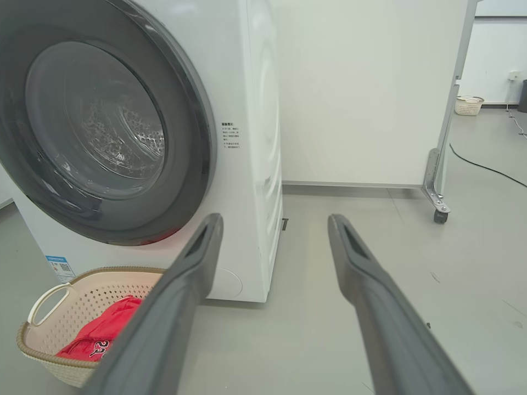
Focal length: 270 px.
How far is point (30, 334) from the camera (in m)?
0.477
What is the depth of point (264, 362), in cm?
55.2
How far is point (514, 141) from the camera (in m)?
1.569
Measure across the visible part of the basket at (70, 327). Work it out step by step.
Actual size ≈ 22.5 cm
Edges: (44, 364), (114, 267)
Size in the image = sqrt((114 - 44)^2 + (364 - 267)^2) = 120 px
